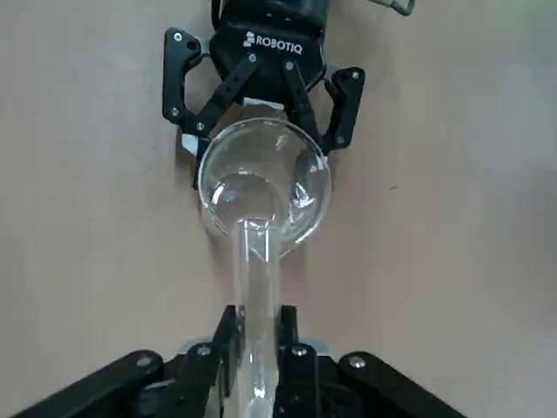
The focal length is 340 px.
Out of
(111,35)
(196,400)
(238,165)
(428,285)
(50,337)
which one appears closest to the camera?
(196,400)

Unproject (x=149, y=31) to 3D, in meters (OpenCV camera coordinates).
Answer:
(-0.110, -0.152, 0.289)

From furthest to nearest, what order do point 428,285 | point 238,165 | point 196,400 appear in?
point 428,285 > point 238,165 > point 196,400

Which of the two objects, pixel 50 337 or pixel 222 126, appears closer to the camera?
pixel 50 337

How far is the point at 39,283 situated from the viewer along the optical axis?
0.242m

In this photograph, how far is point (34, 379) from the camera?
0.233 m

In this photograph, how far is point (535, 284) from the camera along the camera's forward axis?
0.354 metres

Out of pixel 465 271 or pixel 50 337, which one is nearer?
pixel 50 337

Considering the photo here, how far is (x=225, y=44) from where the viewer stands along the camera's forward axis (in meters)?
0.230

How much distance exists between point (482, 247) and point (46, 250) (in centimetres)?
39.0

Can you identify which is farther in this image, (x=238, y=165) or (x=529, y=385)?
(x=529, y=385)

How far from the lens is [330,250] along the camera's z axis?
30.1 centimetres

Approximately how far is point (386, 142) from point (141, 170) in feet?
0.741

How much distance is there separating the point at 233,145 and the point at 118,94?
139 millimetres

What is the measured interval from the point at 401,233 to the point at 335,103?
5.57 inches

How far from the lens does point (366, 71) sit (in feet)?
1.113

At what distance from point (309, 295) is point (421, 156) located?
181 mm

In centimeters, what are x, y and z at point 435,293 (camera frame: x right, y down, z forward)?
(15.0, 8.1, 32.1)

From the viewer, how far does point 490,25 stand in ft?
1.285

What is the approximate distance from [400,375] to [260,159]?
144mm

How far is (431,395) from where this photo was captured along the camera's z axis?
0.284 ft

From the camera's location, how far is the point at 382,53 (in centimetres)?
34.7

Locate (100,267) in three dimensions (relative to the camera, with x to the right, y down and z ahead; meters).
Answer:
(-0.133, 0.044, 0.253)
